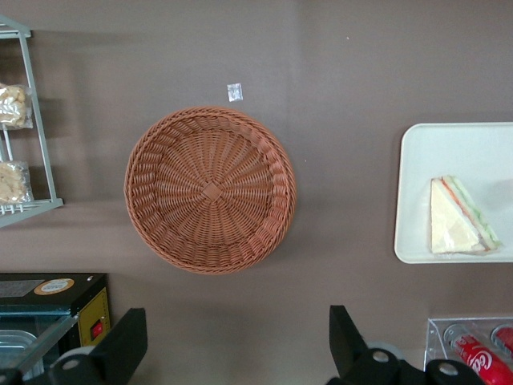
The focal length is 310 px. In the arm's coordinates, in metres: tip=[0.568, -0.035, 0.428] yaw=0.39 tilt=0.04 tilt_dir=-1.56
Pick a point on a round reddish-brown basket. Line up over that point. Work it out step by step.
Round reddish-brown basket: at (209, 189)
Going straight down, the gripper lands at: (254, 179)
Error right in the picture ~ -0.084 m
Error up in the picture ~ -0.020 m
Picture right, in the arm's axes = (cos(yaw), sin(yaw)) = (cos(0.39), sin(0.39)) = (0.925, 0.380)
Picture up, in the arm's axes = (-sin(yaw), cos(yaw)) = (-0.380, 0.925)
Move = error right * picture right + error up * picture up = -0.084 * (0.925, 0.380) + (-0.020) * (-0.380, 0.925) = (-0.070, -0.050) m
Target = tip + move = (0.568, -0.035) + (-0.070, -0.050) = (0.498, -0.085) m
Length of the move = sqrt((-0.070)**2 + (-0.050)**2) = 0.086 m
Lined up already (within 0.02 m)? 0.086 >= 0.02, so no
